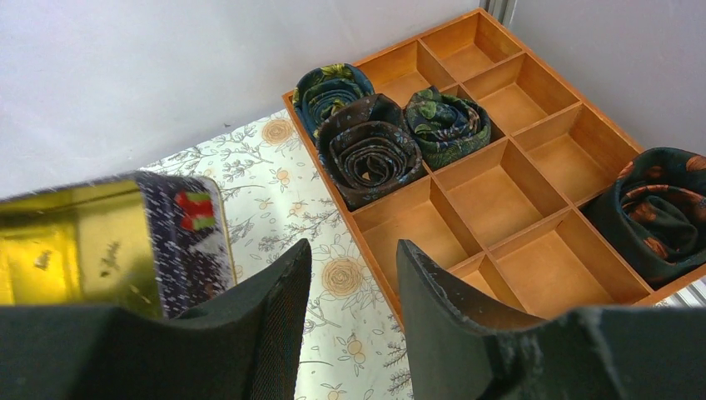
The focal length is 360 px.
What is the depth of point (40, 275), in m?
0.23
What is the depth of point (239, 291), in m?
0.09
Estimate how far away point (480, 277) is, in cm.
32.5
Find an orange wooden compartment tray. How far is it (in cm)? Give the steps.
Pixel: (525, 250)
Opposite edges: (363, 255), (612, 122)
Span in pixels = √((612 − 363)² + (255 − 122)²) = 282 px
True span ≈ 26.0 cm
Distance = focal length × true span / span in pixels = 360 × 26.0 / 282 = 33.2 cm
